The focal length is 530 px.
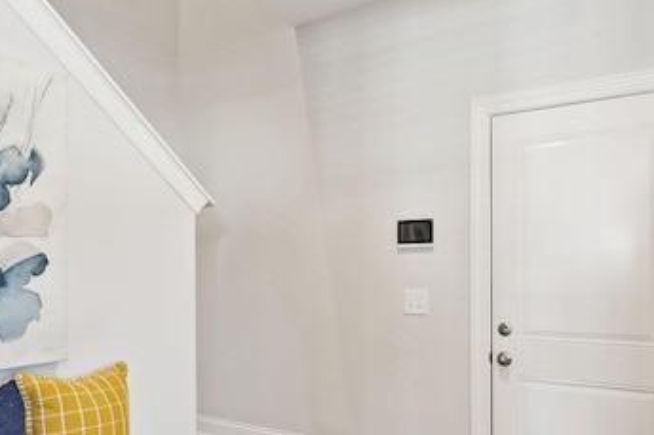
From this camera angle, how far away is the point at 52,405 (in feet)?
4.71

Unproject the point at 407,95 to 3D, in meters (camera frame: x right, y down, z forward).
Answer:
(0.41, -0.61, 2.83)

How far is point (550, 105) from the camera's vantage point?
2.47m

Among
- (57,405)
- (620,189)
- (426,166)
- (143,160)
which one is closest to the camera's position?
(57,405)

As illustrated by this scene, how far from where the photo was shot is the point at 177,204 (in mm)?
2055

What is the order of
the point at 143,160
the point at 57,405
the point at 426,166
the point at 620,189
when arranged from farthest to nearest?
1. the point at 426,166
2. the point at 620,189
3. the point at 143,160
4. the point at 57,405

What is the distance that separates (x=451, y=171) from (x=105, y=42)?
2.16 meters

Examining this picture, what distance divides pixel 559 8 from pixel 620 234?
103 cm

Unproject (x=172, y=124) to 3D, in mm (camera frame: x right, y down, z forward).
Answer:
(-1044, -611, 3628)

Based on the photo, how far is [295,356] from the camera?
10.2 ft

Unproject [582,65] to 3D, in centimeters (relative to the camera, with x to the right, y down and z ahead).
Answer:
(111, -65, 242)

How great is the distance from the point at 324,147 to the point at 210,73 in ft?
3.42

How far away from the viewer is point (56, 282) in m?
1.61

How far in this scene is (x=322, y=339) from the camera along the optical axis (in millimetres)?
3011

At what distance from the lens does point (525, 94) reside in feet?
8.27

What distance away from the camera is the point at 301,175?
3.14 meters

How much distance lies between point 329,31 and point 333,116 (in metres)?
0.48

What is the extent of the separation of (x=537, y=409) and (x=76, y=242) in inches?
81.1

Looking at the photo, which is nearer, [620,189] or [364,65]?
[620,189]

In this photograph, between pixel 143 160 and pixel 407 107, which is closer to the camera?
pixel 143 160

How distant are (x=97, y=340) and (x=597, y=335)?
6.63 feet

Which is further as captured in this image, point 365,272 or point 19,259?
point 365,272

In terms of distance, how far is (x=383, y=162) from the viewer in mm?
2874
